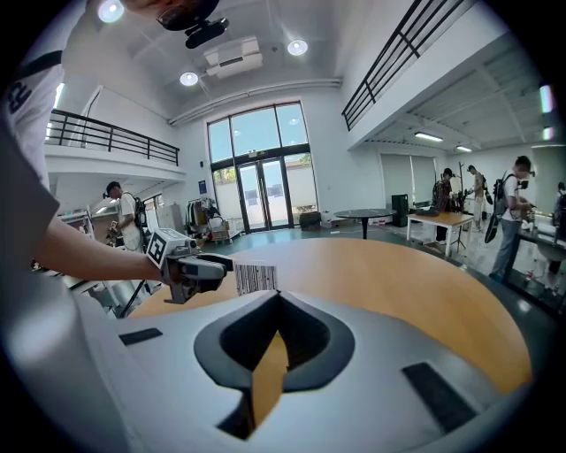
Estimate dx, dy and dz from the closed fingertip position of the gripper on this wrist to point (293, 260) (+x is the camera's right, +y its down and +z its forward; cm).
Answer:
(5.9, 8.0, 41.4)

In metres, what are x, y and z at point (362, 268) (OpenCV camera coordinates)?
(0.248, 0.125, 0.358)

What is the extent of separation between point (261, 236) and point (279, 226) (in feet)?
2.42

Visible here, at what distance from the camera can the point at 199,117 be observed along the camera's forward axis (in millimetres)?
3445

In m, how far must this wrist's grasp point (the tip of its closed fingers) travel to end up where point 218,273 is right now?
0.15

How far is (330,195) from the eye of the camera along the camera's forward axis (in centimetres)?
371.1

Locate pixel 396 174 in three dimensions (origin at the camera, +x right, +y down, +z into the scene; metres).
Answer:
(3.843, -1.730, 3.411)

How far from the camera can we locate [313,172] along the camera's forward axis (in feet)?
12.31

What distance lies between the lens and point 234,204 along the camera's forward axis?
13.929ft

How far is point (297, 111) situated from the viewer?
345.7 cm

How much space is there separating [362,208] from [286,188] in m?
2.39

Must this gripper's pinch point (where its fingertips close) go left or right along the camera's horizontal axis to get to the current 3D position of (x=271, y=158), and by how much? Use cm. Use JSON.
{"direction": "left", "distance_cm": 26.8}

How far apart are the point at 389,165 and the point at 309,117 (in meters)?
2.96

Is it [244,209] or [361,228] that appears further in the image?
[244,209]

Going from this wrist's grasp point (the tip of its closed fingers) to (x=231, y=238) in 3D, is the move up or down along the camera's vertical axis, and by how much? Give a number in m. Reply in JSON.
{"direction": "down", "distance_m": 0.270}

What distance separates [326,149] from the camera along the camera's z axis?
3.45 metres

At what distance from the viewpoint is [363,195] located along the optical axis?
3.60 m

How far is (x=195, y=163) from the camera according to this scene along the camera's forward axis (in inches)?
149.58

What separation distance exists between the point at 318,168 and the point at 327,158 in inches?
15.77

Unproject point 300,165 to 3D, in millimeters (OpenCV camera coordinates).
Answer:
(619, -1874, 3844)

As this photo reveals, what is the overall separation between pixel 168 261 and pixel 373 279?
1.542ft

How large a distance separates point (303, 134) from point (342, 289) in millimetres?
4525

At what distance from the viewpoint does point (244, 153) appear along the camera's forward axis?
3870 millimetres
